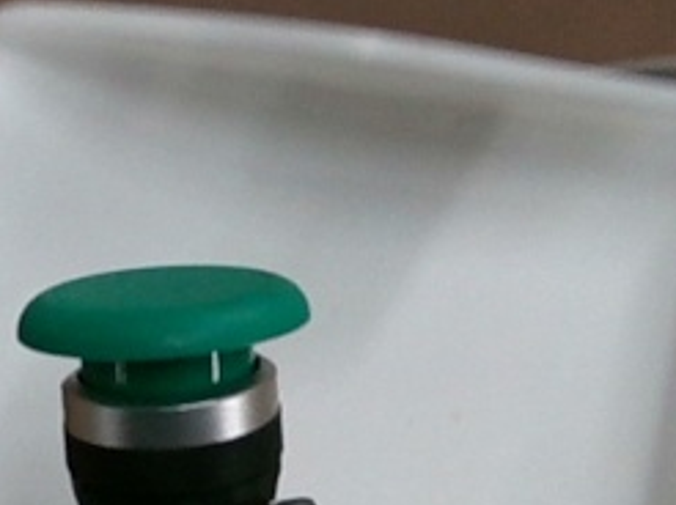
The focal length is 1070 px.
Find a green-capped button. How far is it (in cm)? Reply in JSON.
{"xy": [166, 336], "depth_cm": 12.9}
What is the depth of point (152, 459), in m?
0.130
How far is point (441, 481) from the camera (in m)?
0.295
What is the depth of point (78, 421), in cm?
13.4
